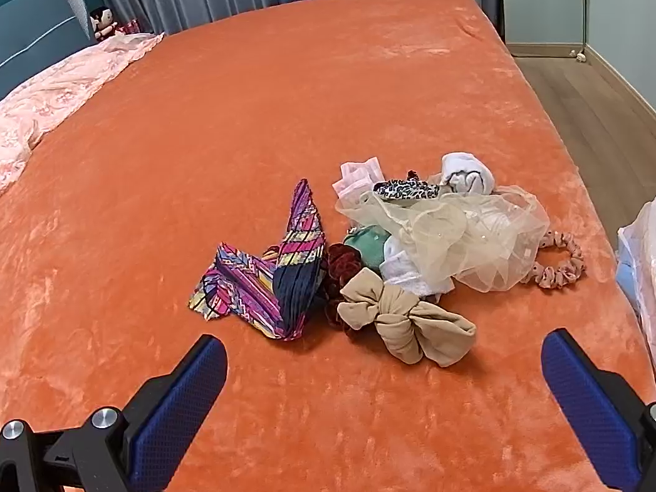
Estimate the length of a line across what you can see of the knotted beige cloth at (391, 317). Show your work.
Physical size ≈ 10.7 cm
Endpoints: (341, 292), (464, 355)
Apparent size = √((464 − 341)² + (355 − 292)²) = 138 px
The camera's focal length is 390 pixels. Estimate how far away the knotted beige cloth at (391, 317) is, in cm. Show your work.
Distance = focal length × physical size / apparent size = 390 × 10.7 / 138 = 30.2 cm
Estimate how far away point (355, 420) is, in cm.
26.9
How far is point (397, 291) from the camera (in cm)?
29.7
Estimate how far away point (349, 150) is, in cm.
53.5
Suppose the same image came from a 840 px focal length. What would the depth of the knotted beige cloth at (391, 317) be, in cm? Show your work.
Distance = focal length × physical size / apparent size = 840 × 10.7 / 138 = 65.1 cm
